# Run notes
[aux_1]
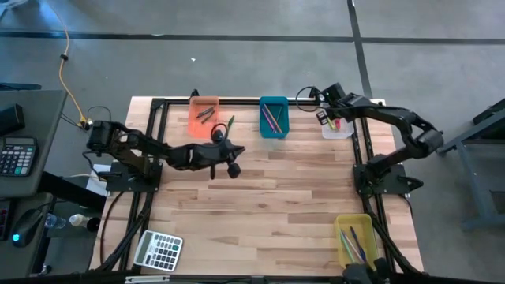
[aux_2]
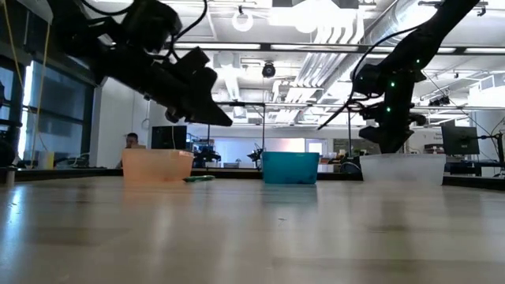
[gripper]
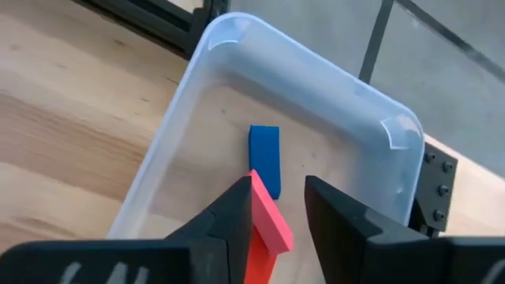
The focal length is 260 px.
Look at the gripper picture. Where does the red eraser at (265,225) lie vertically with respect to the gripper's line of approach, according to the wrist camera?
1.7cm down.
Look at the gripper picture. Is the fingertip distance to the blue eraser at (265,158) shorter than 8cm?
Yes.
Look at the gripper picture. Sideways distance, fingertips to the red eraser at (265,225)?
0.7cm left.
